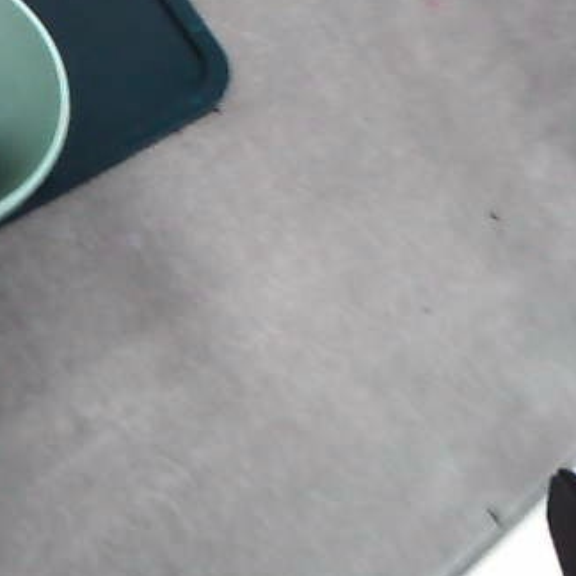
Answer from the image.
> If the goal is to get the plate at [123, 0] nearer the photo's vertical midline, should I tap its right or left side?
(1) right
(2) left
(2) left
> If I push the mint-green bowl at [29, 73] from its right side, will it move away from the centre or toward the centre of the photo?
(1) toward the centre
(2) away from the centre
(2) away from the centre
